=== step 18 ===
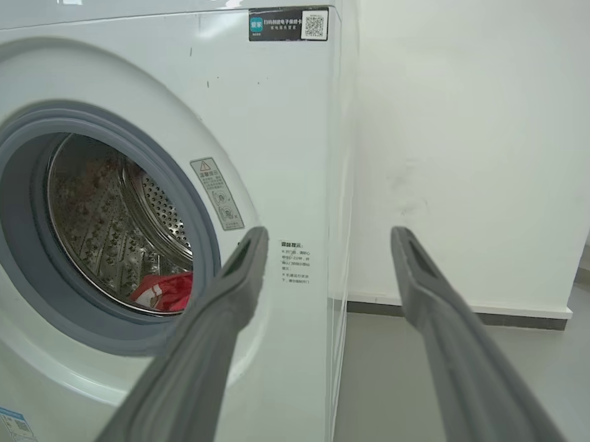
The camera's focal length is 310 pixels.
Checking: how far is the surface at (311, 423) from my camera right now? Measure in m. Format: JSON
{"estimate_m": 0.405}
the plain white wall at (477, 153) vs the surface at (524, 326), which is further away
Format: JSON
{"estimate": "surface at (524, 326)"}
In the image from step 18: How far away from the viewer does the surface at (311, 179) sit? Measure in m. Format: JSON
{"estimate_m": 0.293}
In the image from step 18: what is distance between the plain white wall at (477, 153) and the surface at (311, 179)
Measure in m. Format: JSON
{"estimate_m": 0.694}
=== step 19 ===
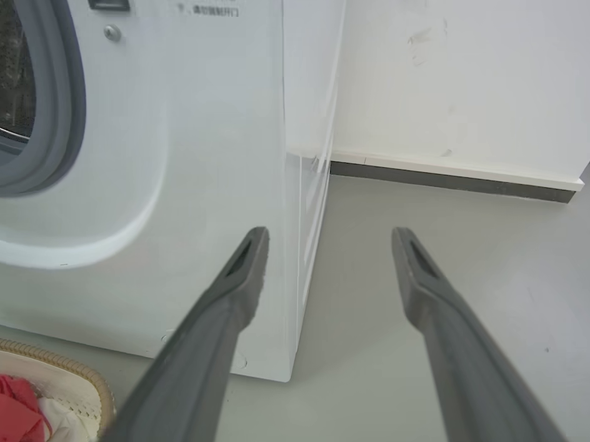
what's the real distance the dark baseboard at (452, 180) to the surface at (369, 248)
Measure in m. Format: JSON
{"estimate_m": 0.354}
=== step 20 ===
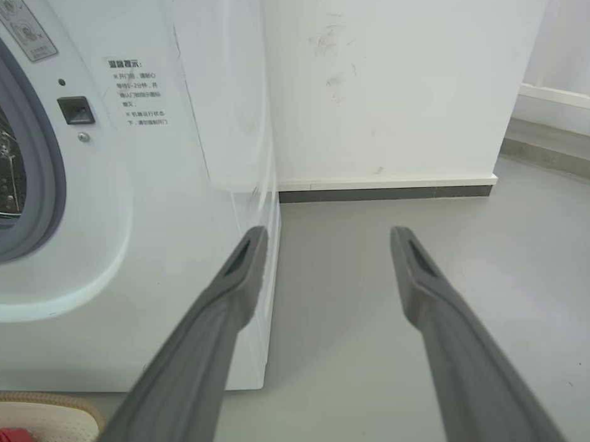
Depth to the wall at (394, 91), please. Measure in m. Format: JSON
{"estimate_m": 0.792}
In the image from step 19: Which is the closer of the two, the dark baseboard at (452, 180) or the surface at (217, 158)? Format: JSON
{"estimate": "surface at (217, 158)"}
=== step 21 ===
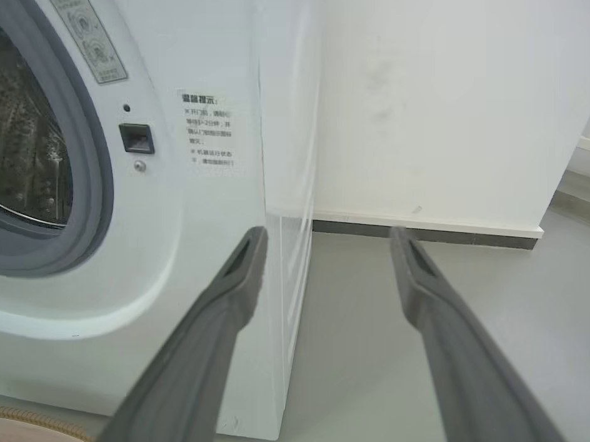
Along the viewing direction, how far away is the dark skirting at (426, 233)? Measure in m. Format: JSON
{"estimate_m": 0.909}
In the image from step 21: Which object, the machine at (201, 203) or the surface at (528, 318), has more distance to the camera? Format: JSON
{"estimate": "surface at (528, 318)"}
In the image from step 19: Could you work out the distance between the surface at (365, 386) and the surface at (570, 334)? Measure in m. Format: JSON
{"estimate_m": 0.399}
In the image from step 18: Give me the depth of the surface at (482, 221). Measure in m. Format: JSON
{"estimate_m": 0.834}
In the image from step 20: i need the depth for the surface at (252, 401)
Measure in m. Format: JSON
{"estimate_m": 0.527}
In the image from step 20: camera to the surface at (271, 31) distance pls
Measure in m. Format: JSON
{"estimate_m": 0.736}
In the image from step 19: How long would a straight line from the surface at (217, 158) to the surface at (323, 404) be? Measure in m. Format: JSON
{"estimate_m": 0.406}
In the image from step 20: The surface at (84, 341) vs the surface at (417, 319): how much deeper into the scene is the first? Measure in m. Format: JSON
{"estimate_m": 0.351}
